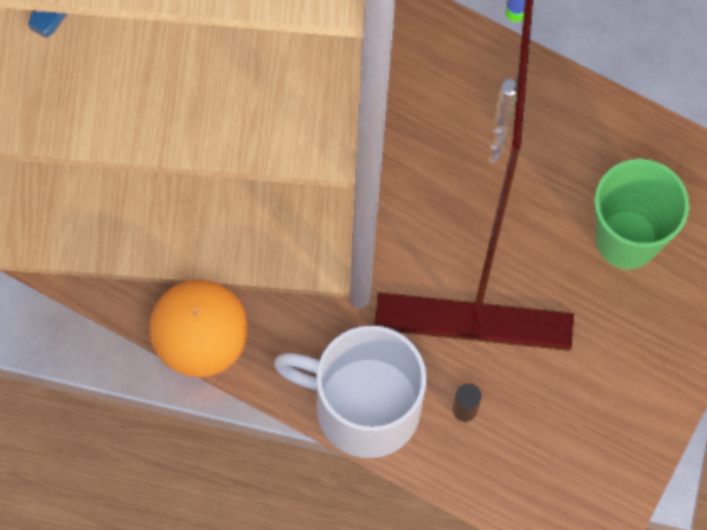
If I'm looking through this camera, how far away is pixel (26, 190)?
a. 1.7 m
b. 0.8 m
a
Between the cylinder at (467, 402) and pixel (177, 478), which is nearer the lens?
a. pixel (177, 478)
b. the cylinder at (467, 402)
b
What's the depth to the mug at (364, 389)?
a. 3.9 m
b. 1.7 m
c. 2.5 m
b
Is pixel (253, 209) further away from the camera than pixel (85, 413)?
a. Yes
b. No
b
Give me the depth of pixel (618, 174).
a. 0.4 m
b. 0.8 m
c. 1.6 m
c
